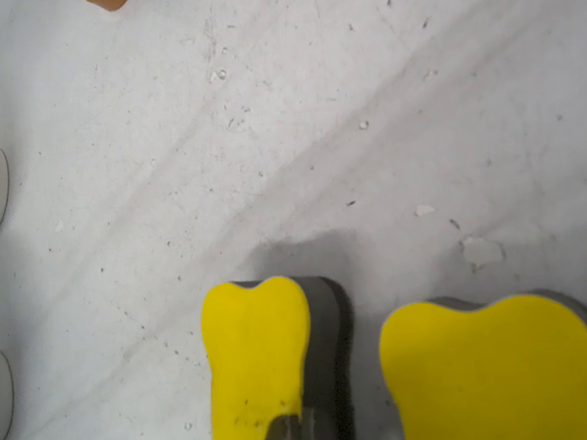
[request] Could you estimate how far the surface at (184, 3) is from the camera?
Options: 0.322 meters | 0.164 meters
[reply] 0.164 meters
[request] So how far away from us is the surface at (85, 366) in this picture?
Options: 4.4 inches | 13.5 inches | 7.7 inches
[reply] 7.7 inches
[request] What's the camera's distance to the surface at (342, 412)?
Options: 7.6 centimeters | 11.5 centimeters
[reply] 11.5 centimeters
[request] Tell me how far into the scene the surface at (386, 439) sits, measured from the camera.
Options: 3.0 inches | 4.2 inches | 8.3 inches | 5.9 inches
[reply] 4.2 inches
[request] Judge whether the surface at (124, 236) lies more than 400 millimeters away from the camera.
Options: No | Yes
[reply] No
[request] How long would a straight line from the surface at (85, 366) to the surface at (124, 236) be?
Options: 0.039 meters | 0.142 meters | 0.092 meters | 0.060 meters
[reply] 0.060 meters
